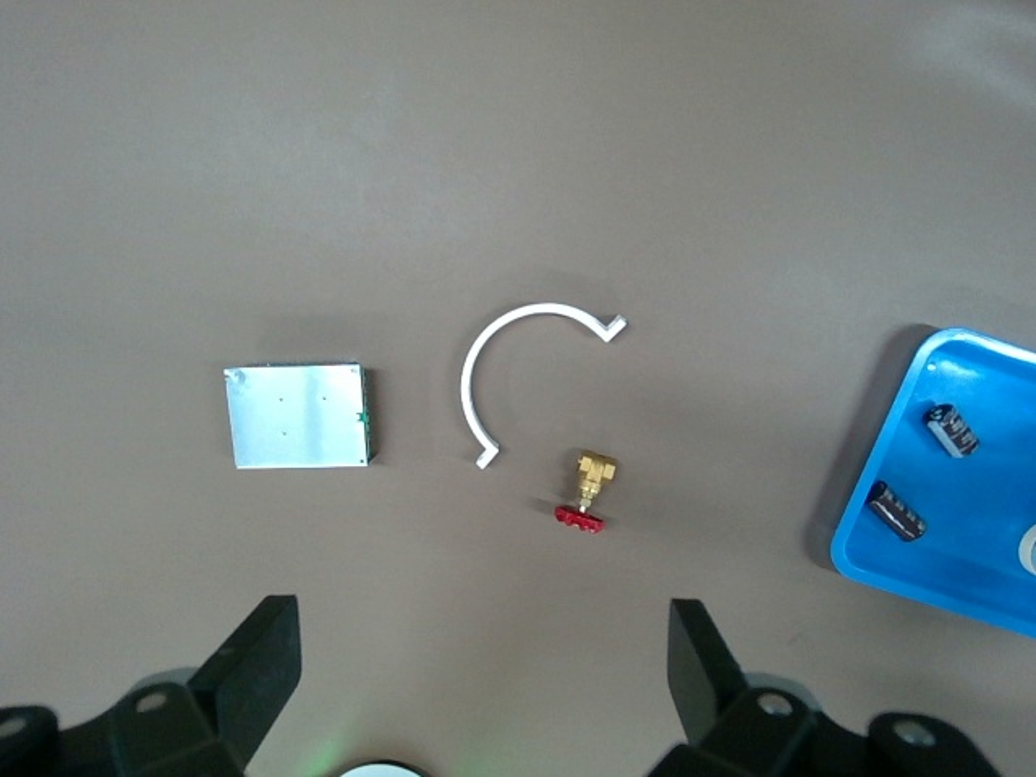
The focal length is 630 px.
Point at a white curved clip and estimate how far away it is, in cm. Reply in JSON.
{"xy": [544, 308], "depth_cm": 59.9}
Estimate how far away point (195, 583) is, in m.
0.668
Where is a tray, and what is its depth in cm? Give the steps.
Pixel: (968, 559)
Endpoints: (929, 602), (1009, 346)
Apparent size = sqrt((1009 - 929)**2 + (602 - 346)**2) = 268 px
Real size ~ 26.3 cm
Distance = focal length * real size / apparent size = 630 * 26.3 / 268 = 61.8 cm
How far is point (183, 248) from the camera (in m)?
0.603
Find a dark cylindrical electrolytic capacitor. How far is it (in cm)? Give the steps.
Pixel: (886, 505)
Endpoints: (871, 490), (919, 536)
Apparent size = sqrt((919 - 871)**2 + (536 - 490)**2) = 66 px
Real size ~ 6.7 cm
Distance = focal length * real size / apparent size = 630 * 6.7 / 66 = 64.0 cm
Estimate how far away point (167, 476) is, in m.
0.646
